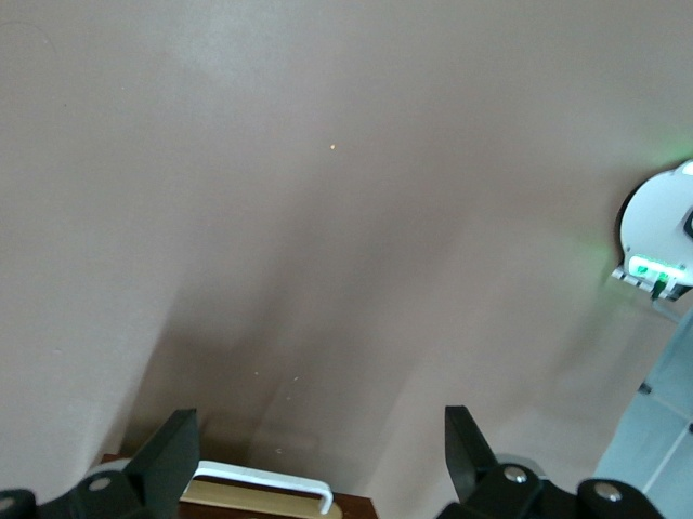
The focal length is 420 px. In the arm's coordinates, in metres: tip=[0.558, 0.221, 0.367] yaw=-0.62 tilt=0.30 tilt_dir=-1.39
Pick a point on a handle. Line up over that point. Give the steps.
Handle: at (212, 469)
Going straight down, the gripper lands at: (270, 216)
Offset right in the picture ≈ -0.081 m
Offset up in the picture ≈ -0.224 m
Picture right, in the arm's axes = (cos(yaw), sin(yaw)) = (cos(-0.62), sin(-0.62)) = (0.814, -0.581)
Picture up, in the arm's axes = (-sin(yaw), cos(yaw)) = (0.581, 0.814)
Move = offset right × picture right + offset up × picture up = -0.081 × (0.814, -0.581) + (-0.224) × (0.581, 0.814) = (-0.196, -0.135) m
New position = tip + move = (0.558, 0.221) + (-0.196, -0.135) = (0.362, 0.086) m
Distance to move = √((-0.196)² + (-0.135)²) = 0.238 m
Lined up before the move (within 0.02 m)? 0.238 ≥ 0.02, so no
